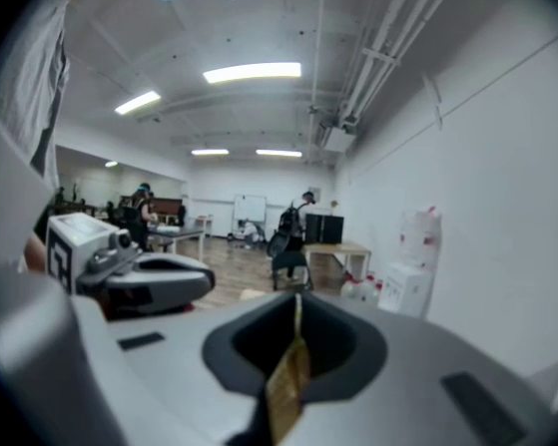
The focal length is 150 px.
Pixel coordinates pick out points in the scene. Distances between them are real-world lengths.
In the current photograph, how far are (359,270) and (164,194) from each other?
7.627 meters

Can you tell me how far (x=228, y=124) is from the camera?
3678 millimetres

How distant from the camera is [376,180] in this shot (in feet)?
6.533

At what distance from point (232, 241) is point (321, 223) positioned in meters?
4.005

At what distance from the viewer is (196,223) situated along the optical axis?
596.8 cm

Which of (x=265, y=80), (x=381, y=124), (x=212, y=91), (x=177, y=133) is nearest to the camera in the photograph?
(x=381, y=124)

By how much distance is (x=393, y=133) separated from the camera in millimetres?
1445

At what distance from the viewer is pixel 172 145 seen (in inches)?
180.24

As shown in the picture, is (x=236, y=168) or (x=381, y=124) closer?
(x=381, y=124)

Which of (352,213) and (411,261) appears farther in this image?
(352,213)

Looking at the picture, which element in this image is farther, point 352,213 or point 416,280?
point 352,213

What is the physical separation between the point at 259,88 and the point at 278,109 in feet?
2.416

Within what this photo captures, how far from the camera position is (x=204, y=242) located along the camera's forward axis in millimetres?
4939

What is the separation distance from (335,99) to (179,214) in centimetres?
676.4

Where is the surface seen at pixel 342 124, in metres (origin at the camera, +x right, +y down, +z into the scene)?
(1.077, -1.738, 2.163)

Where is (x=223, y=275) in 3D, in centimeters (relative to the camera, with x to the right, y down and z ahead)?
(-105.3, 98.2, 269.1)

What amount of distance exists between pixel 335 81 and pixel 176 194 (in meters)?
6.721

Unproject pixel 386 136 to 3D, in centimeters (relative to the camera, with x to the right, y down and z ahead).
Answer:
(152.5, -126.4, 163.0)

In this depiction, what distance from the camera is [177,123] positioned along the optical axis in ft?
11.613

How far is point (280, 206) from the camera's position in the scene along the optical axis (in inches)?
215.63

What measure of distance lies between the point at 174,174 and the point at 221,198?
201.0cm

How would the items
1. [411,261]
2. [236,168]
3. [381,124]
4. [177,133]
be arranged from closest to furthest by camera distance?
[411,261] < [381,124] < [177,133] < [236,168]

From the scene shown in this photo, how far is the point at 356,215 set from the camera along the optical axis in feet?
9.178
